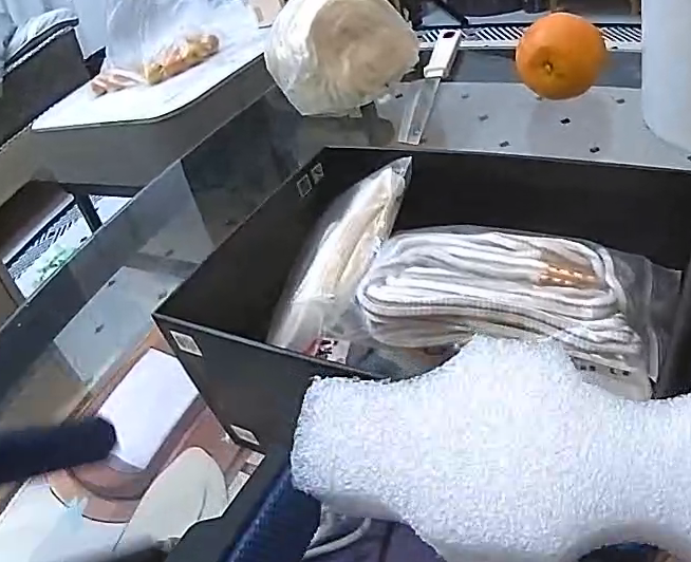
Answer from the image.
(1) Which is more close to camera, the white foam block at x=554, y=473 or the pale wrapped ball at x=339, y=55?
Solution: white foam block
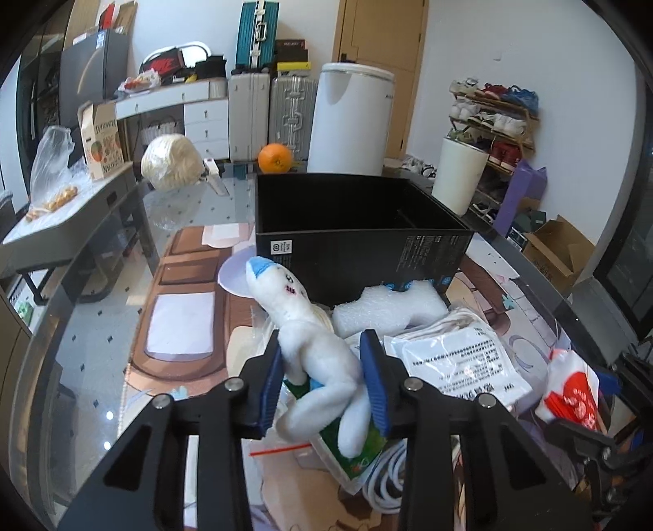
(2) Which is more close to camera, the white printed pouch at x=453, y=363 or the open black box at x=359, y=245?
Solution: white printed pouch
